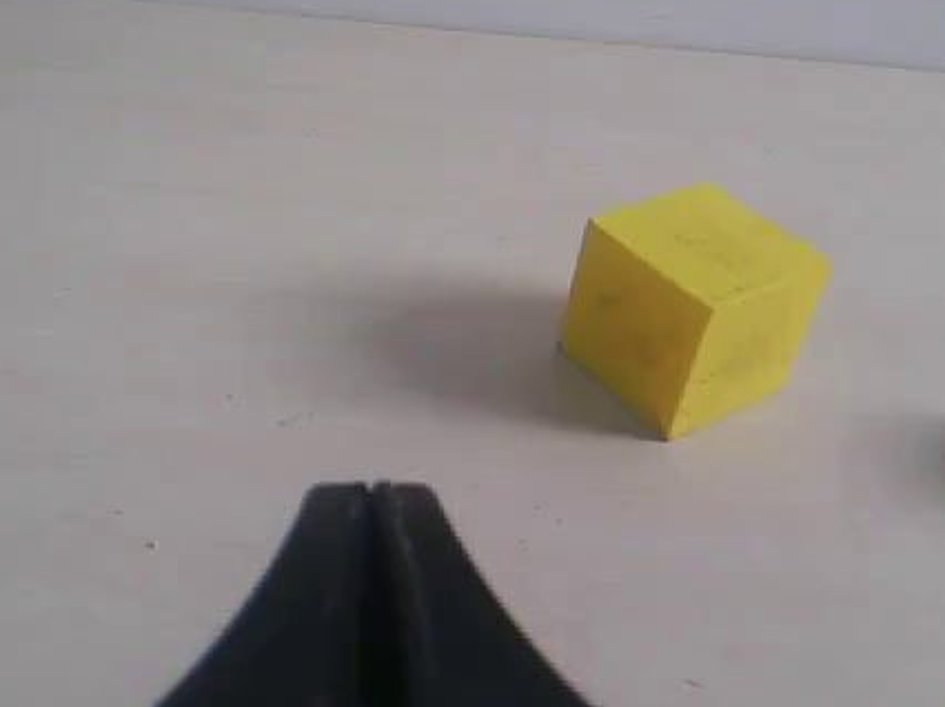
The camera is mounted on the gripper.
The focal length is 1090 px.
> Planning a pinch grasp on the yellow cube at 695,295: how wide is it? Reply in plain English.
Roughly 0.09 meters.
